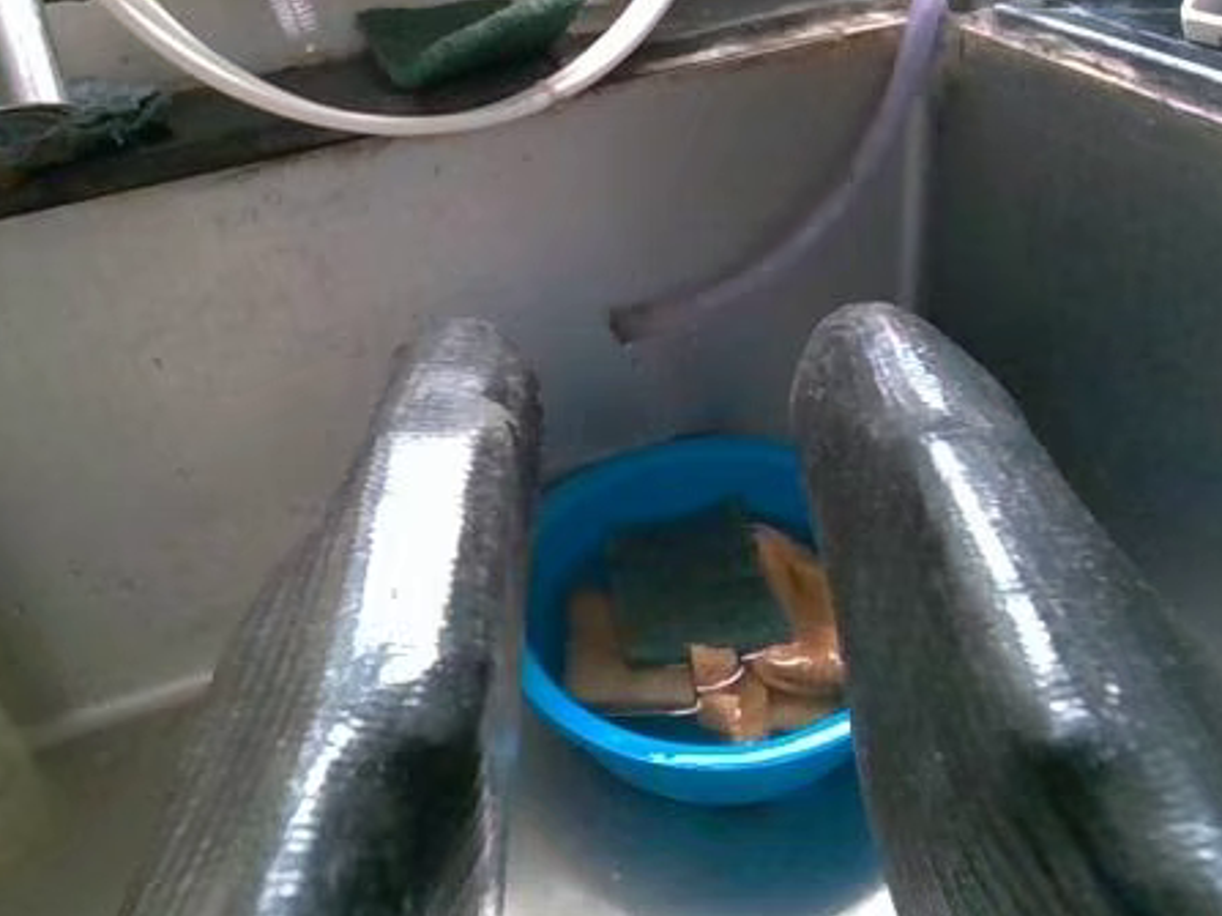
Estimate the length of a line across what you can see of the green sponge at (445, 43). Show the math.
Physical size ≈ 6.8 cm
Opposite edges: (373, 52), (566, 30)
Size in the image = √((566 − 373)² + (52 − 30)²) = 194 px
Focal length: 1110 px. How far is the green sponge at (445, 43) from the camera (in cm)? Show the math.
Distance = focal length × physical size / size in the image = 1110 × 6.8 / 194 = 38.9 cm
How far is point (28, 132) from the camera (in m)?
0.174
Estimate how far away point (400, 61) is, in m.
0.379
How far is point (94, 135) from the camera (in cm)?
35.2
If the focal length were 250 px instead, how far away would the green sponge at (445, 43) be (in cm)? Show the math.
Distance = focal length × physical size / size in the image = 250 × 6.8 / 194 = 8.8 cm
